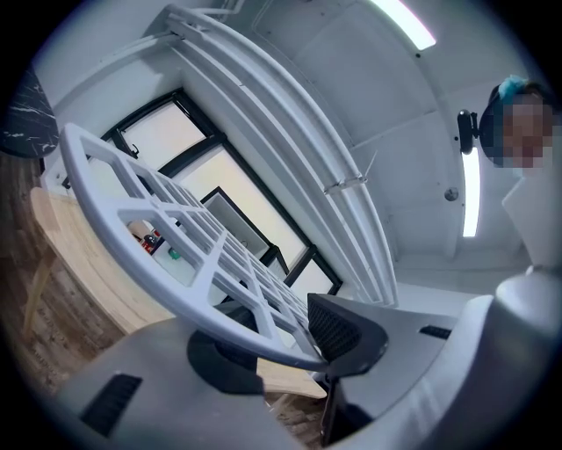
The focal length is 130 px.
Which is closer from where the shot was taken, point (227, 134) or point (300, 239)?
point (227, 134)

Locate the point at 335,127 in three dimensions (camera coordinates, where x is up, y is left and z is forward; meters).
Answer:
(1.310, -0.695, 1.472)

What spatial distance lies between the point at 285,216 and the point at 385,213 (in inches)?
79.20

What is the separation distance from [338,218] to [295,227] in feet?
1.68

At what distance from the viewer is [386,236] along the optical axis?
2.12 m

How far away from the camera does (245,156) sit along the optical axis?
1.24m

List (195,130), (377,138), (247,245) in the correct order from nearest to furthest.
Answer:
1. (247,245)
2. (195,130)
3. (377,138)

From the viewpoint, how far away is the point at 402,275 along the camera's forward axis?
2094 millimetres

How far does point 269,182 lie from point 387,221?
2.35 metres

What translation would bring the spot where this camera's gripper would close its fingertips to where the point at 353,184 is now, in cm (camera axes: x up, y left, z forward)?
(36.9, -52.7, 80.5)

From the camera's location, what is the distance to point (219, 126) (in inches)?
42.81

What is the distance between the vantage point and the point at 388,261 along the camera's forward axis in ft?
4.17

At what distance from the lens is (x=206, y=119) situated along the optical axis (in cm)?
106.5

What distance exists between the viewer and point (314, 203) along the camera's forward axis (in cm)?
138.9

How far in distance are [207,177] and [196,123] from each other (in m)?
0.62

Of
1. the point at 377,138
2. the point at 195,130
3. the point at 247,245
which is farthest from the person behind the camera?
the point at 377,138

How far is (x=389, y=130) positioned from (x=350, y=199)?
1.12 metres

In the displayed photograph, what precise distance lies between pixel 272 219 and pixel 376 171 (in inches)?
70.59

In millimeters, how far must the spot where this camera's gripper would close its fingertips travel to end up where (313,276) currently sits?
1795

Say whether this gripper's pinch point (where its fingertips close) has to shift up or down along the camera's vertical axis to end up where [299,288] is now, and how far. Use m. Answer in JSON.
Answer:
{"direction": "down", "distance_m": 0.759}

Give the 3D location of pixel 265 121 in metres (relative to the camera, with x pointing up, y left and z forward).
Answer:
(0.960, 0.161, 1.034)

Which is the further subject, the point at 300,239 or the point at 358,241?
the point at 300,239

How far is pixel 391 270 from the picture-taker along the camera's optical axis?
4.373 ft

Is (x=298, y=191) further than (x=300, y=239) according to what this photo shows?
No

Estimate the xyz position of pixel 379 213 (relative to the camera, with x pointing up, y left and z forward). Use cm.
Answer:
(21.3, -166.4, 198.1)

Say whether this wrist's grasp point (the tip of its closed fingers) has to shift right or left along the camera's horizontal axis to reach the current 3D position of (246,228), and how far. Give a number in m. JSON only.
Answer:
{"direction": "left", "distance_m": 0.200}

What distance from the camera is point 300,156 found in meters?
1.13
